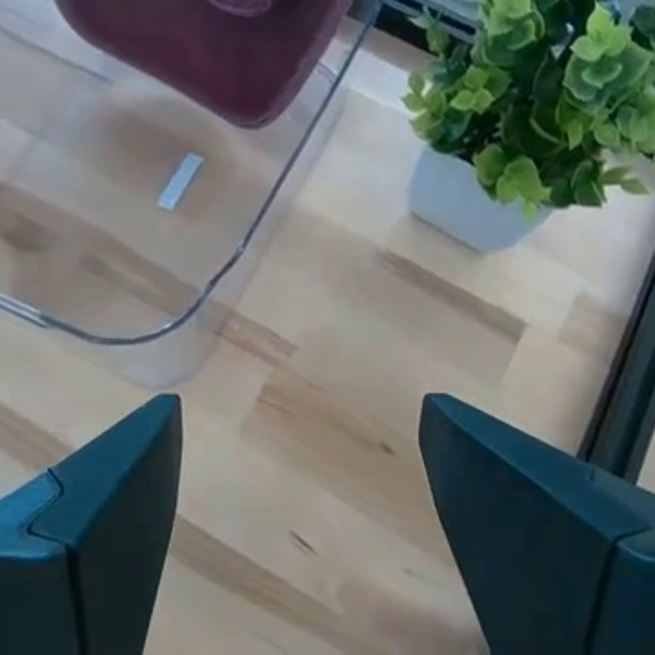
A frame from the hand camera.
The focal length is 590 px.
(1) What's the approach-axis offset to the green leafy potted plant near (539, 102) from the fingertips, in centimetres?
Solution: 15.7
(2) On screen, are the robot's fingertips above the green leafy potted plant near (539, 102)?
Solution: no
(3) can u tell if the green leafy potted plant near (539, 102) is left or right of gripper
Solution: right
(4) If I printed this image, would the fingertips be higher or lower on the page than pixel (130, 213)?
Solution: lower
